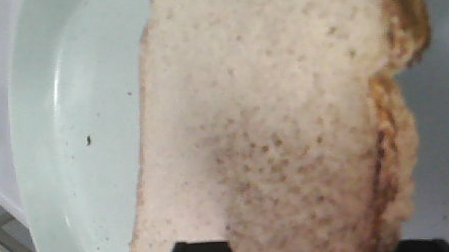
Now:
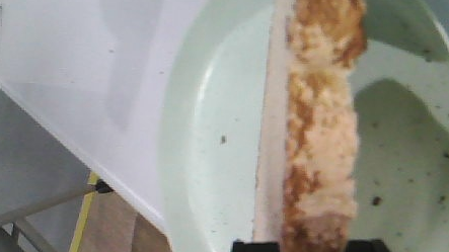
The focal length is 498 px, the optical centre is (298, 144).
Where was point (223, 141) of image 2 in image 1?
[89, 142]
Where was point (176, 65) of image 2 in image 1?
[17, 58]
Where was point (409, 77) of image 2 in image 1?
hidden
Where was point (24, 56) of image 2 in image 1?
out of view
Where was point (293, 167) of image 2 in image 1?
moved
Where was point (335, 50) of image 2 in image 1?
moved
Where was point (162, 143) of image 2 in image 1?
[21, 153]
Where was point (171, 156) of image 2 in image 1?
[36, 167]
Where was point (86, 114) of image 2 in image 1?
out of view
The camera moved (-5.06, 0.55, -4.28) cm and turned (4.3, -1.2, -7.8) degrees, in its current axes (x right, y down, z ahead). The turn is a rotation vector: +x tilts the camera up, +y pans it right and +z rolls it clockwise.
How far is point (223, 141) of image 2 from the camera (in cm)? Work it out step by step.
Same point in image 1: (89, 142)
Lens distortion: small
Corrected for the turn = (89, 142) rotated by (-4.3, 1.2, 7.8) degrees = (101, 152)
Shift in x = 101 − 223 = -122 px
Pixels from centre = 101 − 298 = -197 px
Depth = (focal length × move right − pixels from centre × move ahead) ÷ shift = (498 × (-5.06) − (-197) × (-4.28)) ÷ (-122) = (-2519.88 − 843.16) ÷ (-122) = -3363.04 ÷ (-122) = 27.6 cm
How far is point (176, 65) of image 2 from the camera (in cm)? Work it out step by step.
Same point in image 1: (17, 58)
Lens distortion: small
Corrected for the turn = (17, 58) rotated by (-4.3, 1.2, 7.8) degrees = (45, 61)
Shift in x = 45 − 176 = -131 px
Pixels from centre = 45 − 298 = -253 px
Depth = (focal length × move right − pixels from centre × move ahead) ÷ shift = (498 × (-5.06) − (-253) × (-4.28)) ÷ (-131) = (-2519.88 − 1082.84) ÷ (-131) = -3602.72 ÷ (-131) = 27.5 cm
